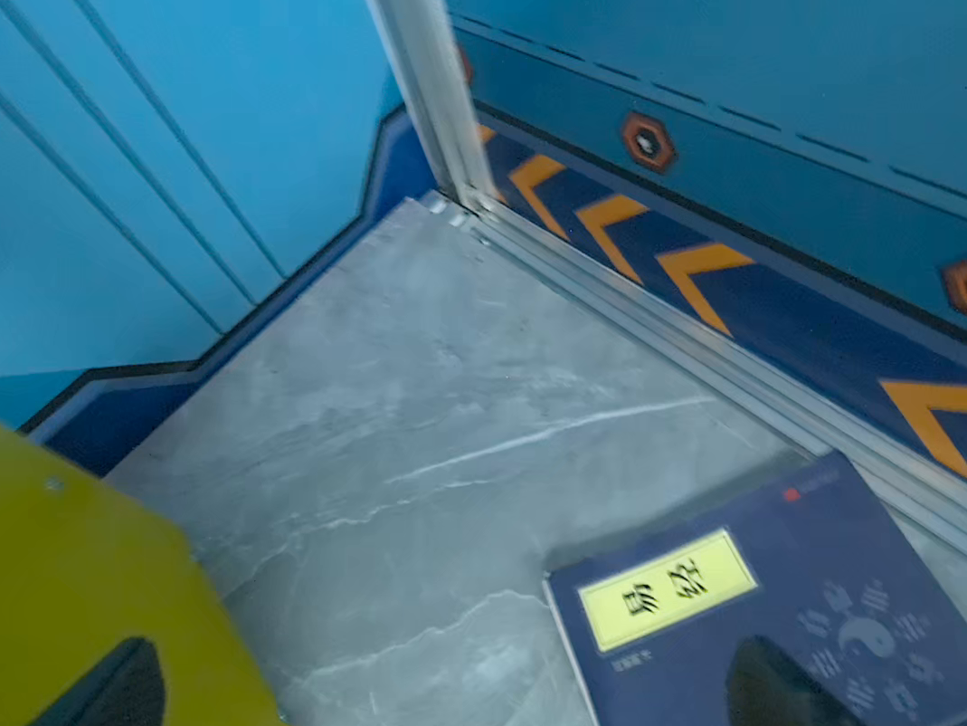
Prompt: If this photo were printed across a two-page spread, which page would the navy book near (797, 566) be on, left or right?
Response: right

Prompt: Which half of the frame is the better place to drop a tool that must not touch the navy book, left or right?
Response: left

